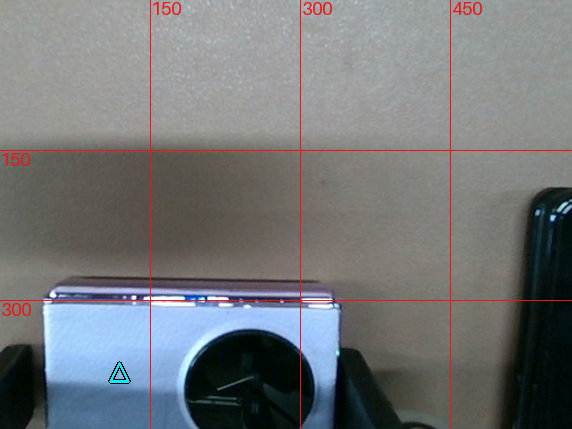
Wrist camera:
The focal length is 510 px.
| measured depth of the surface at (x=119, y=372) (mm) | 125 |
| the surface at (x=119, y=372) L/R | left |
